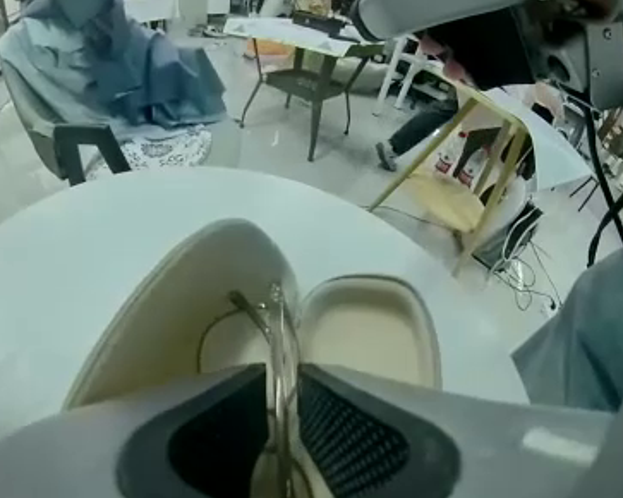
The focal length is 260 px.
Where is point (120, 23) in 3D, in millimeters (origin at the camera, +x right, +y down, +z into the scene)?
(-402, -497, 356)

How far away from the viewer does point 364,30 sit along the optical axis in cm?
10.3

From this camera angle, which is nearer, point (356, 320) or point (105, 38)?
point (356, 320)

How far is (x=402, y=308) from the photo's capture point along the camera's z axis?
13.6 cm

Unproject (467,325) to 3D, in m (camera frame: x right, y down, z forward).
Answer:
(0.114, 0.056, 0.175)

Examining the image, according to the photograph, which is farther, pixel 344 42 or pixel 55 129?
pixel 344 42

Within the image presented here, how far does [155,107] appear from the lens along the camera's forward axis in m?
0.57

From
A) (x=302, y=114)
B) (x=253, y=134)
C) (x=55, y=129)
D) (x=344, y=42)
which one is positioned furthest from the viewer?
(x=302, y=114)

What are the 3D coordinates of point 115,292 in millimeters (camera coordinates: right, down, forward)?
(-125, 30, 139)

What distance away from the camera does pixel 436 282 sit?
193 millimetres

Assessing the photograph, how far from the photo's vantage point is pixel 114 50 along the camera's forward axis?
383mm

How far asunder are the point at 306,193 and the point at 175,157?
1.492ft

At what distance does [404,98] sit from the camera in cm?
229.1

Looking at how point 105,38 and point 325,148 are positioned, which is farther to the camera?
point 325,148

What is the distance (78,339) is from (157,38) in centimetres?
77.7

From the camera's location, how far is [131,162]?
474mm

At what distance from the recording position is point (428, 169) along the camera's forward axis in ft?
3.55

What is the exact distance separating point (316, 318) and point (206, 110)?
763 millimetres

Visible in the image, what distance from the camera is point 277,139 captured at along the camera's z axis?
1541 millimetres

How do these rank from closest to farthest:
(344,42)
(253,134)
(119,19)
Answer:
(119,19) < (344,42) < (253,134)

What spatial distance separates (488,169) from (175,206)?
1.21 meters

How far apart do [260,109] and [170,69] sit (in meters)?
1.33

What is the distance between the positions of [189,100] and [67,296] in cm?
70.3
